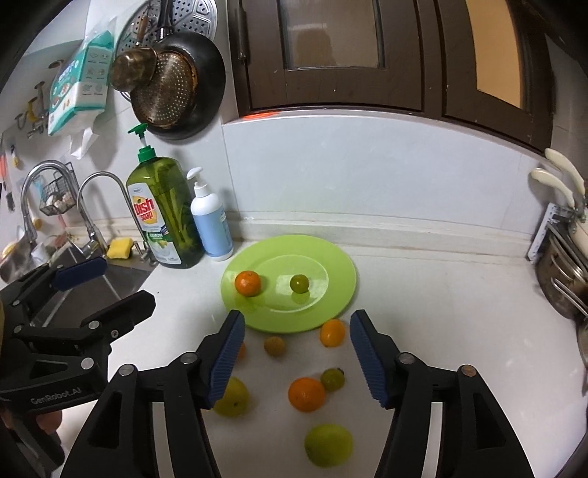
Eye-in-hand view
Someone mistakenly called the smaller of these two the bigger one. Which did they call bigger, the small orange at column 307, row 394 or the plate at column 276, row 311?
The small orange

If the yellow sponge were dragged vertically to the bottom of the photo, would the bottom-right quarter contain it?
No

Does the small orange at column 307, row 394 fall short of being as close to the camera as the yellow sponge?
No

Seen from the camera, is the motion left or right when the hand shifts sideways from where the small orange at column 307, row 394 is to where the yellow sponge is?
Left

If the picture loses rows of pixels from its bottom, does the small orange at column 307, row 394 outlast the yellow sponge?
No

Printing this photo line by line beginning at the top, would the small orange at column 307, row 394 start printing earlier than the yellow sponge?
No

